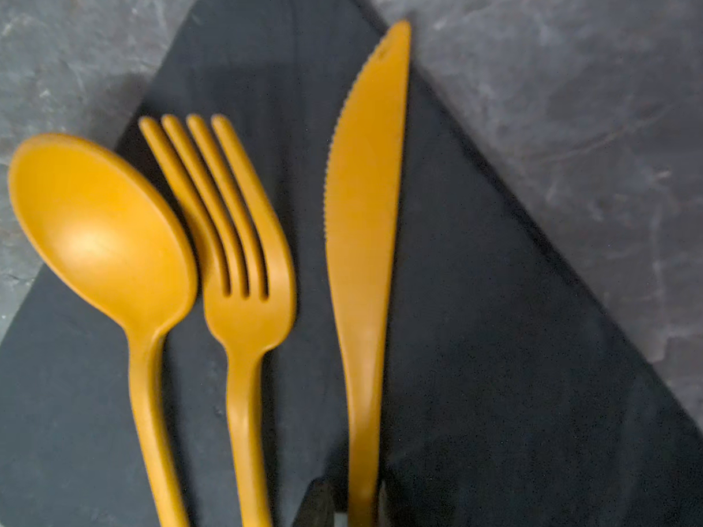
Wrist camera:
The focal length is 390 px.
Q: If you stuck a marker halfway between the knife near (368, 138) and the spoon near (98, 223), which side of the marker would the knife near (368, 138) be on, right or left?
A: right
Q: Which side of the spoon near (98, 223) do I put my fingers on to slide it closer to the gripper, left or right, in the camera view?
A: left
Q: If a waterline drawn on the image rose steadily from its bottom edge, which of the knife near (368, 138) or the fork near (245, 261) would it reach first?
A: the fork
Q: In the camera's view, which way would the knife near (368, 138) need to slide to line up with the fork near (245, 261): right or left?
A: left
